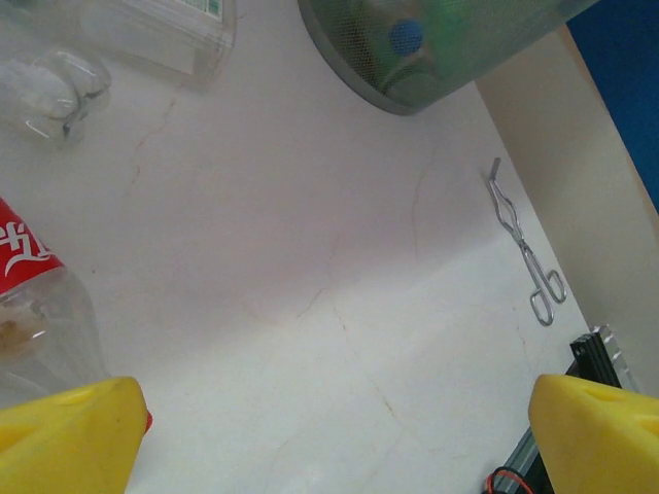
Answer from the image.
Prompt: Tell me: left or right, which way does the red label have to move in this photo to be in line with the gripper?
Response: right

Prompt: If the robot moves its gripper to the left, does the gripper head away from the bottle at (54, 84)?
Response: no

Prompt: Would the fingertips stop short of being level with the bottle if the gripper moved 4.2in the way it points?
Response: yes

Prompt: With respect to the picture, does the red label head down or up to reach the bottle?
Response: up

